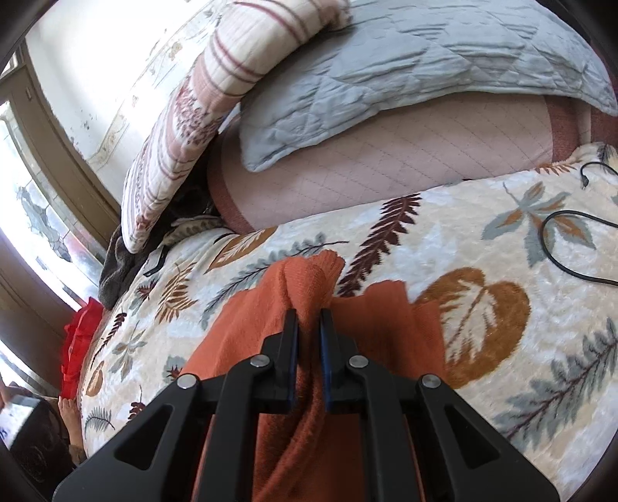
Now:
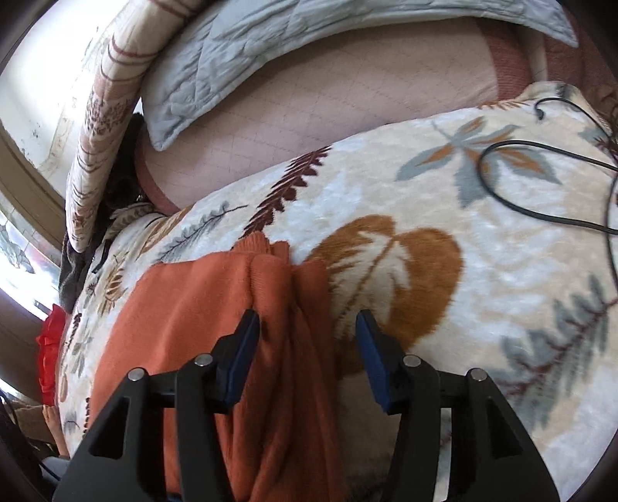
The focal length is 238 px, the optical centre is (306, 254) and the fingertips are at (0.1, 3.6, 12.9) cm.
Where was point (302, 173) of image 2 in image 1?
[399, 219]
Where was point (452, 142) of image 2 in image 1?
[520, 207]
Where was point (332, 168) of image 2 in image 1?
[427, 219]
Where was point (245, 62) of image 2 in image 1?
[361, 108]
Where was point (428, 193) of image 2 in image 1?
[507, 253]
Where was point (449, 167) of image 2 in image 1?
[520, 231]
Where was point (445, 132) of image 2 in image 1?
[514, 196]
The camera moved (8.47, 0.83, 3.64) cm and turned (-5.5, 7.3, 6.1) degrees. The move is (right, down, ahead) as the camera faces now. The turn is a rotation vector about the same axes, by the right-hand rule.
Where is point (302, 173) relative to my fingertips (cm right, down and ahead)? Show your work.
Same point in image 1: (399, 219)
Lens distortion: too large to triangulate
Depth ≈ 27.1 cm
Right of the camera ≈ -0.4 cm
Down from the camera ≈ -9.7 cm
Offset = (right, down, depth) - fingertips = (-0.4, -9.7, 27.1) - (0.1, 3.6, 12.9) = (-0.5, -13.3, 14.2) cm
Between the fingers? no
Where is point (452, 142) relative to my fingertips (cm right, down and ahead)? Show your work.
Same point in image 1: (520, 207)
Lens distortion: noticeable, but triangulation still works here
Without the rotation = (520, 207) rotated by (5.5, -7.3, -6.1) degrees = (469, 169)
Parallax in y = 169 - 142 = 27 px
Pixels from centre = 169 - 254 = -85 px
Depth = (focal length · move down - pixels from centre · move ahead) / parallax = (238 · 0.83 - (-85) · 3.64) / 27 = (197.54 - (-309.4)) / 27 = 506.94 / 27 = 18.8 cm
Right of the camera ≈ 14.8 cm
Down from the camera ≈ -11.4 cm
Offset = (right, down, depth) - fingertips = (14.8, -11.4, 18.8) - (0.1, 3.6, 12.9) = (14.7, -15.0, 5.9) cm
Between the fingers? no
